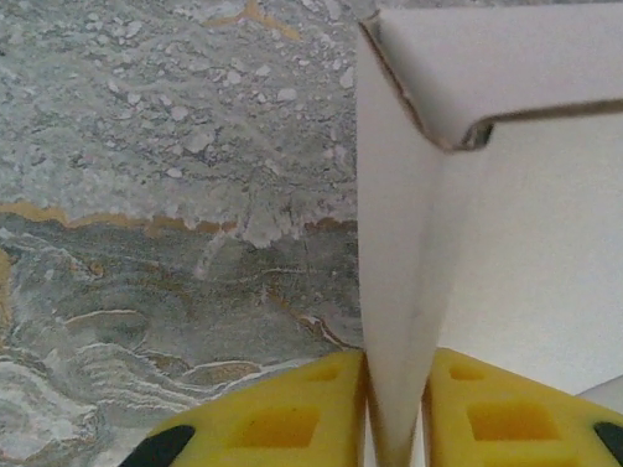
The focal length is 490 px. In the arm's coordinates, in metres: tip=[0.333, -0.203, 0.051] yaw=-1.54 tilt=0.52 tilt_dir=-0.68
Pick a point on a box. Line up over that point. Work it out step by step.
Box: at (576, 218)
Spot straight below the gripper: (343, 321)
Gap right in the image ≈ 0.055 m
Gap up in the image ≈ 0.027 m
Image right, in the arm's axes = (cos(yaw), sin(yaw)) = (cos(-1.54), sin(-1.54)) = (0.031, -1.000)
Image up, in the arm's axes = (-sin(yaw), cos(yaw)) = (1.000, 0.031)
Move = gap right · image right + gap up · image up = 0.055 · (0.031, -1.000) + 0.027 · (1.000, 0.031) = (0.029, -0.054) m
Target = tip + move = (0.333, -0.203) + (0.029, -0.054) = (0.362, -0.257) m
Distance to move = √(0.029² + (-0.054)²) = 0.061 m
Lined up already (within 0.02 m)? 0.061 ≥ 0.02, so no
